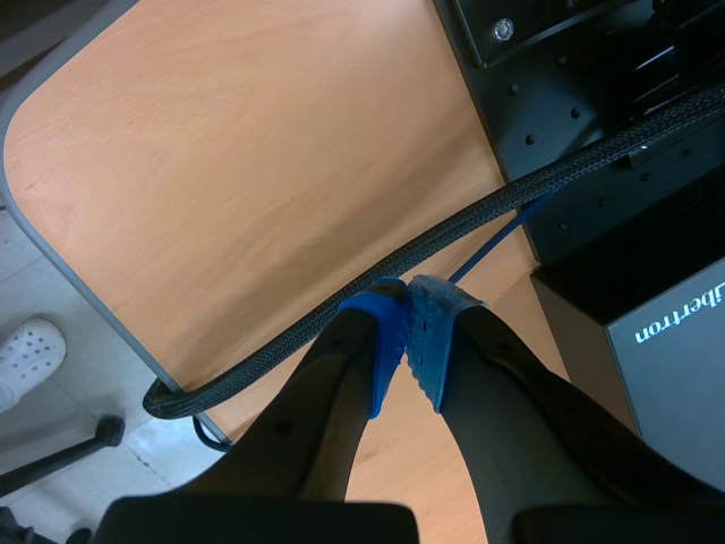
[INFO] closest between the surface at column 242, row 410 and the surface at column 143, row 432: The surface at column 242, row 410.
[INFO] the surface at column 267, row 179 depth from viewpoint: 244mm.
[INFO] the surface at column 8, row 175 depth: 219mm.
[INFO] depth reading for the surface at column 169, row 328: 264mm.
